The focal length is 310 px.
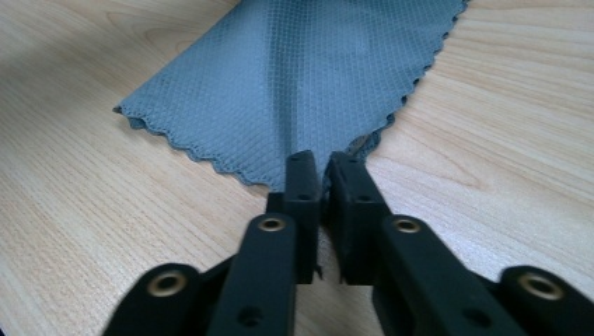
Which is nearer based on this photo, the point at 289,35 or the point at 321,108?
the point at 321,108

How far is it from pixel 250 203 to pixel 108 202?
0.198 ft

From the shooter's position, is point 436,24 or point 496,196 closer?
point 496,196

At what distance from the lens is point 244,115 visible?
0.13 m

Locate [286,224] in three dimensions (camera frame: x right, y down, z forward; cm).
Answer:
(-0.2, 1.3, 7.1)

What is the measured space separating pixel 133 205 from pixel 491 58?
0.18 m

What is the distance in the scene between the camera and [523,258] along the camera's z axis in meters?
0.10

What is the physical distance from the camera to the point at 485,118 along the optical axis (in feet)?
0.42

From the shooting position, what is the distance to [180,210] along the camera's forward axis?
12.0cm

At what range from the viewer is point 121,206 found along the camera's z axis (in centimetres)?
12.4

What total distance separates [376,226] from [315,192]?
0.056 feet

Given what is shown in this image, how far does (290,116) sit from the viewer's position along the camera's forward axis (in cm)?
12.7

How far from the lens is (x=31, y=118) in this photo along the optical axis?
0.16 metres

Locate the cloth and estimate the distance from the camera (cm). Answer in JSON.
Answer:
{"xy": [301, 77], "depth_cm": 14.9}

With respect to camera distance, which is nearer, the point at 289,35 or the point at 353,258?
the point at 353,258

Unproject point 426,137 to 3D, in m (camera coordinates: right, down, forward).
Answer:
(0.054, -0.013, 0.126)

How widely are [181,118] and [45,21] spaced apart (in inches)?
6.67

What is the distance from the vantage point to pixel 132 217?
4.74 inches
